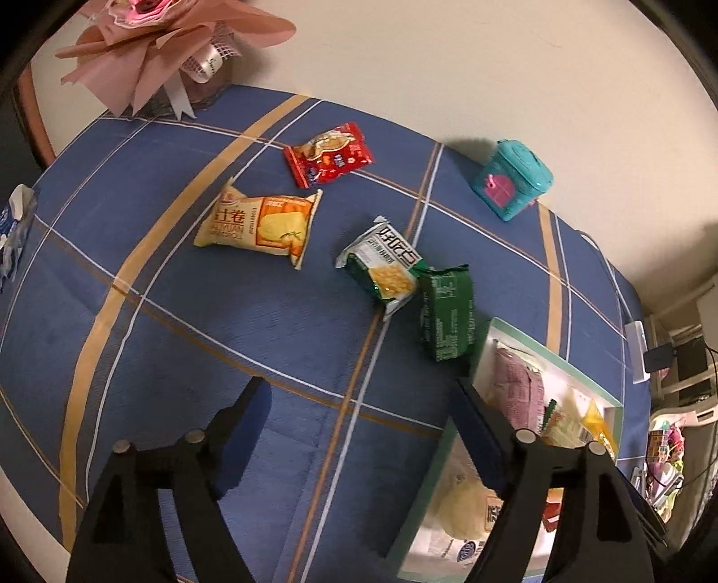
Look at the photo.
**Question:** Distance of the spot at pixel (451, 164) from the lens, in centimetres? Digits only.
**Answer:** 33.9

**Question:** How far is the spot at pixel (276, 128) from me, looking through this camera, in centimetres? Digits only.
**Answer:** 29.3

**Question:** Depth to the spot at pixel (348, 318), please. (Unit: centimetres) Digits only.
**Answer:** 22.2

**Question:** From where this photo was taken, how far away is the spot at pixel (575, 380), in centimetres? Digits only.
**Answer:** 23.9

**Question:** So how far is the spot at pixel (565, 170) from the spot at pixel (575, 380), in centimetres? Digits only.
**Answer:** 32.1

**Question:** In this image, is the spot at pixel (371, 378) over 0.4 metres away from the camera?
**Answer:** no

